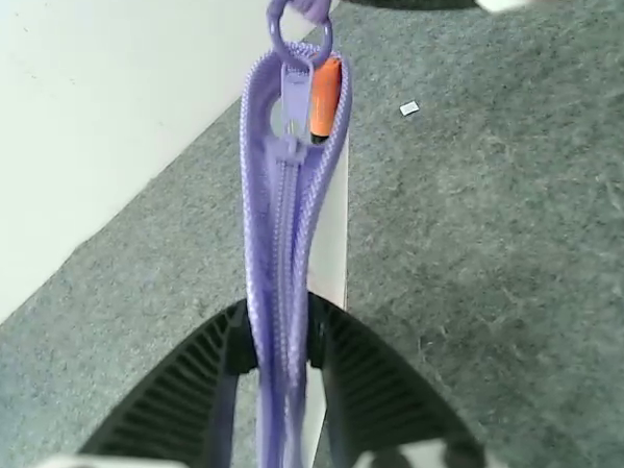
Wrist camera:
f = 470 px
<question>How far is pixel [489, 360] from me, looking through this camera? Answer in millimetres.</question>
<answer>260 mm</answer>
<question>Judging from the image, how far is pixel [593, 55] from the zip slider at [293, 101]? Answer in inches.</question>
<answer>10.8 in</answer>
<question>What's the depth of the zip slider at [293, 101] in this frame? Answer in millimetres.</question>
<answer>133 mm</answer>
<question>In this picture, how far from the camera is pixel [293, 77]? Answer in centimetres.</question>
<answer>13.3 cm</answer>
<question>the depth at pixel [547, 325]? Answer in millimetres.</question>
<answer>260 mm</answer>
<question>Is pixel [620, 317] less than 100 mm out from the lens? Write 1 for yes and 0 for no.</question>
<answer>0</answer>
